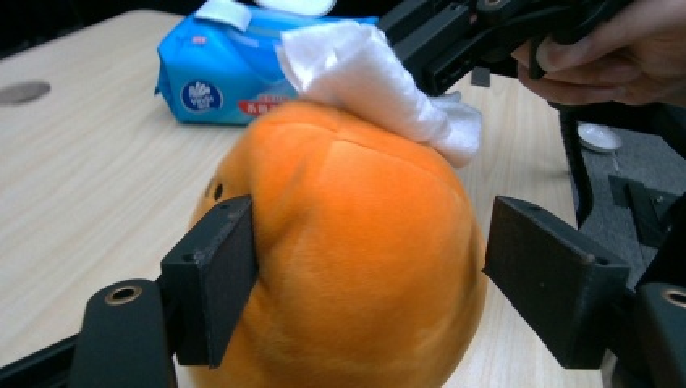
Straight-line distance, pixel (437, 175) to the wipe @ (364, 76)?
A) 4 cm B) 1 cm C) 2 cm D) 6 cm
A) 4 cm
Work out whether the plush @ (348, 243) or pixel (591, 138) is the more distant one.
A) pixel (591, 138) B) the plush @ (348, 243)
A) pixel (591, 138)
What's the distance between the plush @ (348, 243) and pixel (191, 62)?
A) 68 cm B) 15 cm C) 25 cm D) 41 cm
C) 25 cm
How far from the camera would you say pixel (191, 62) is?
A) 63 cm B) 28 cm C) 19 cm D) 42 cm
B) 28 cm
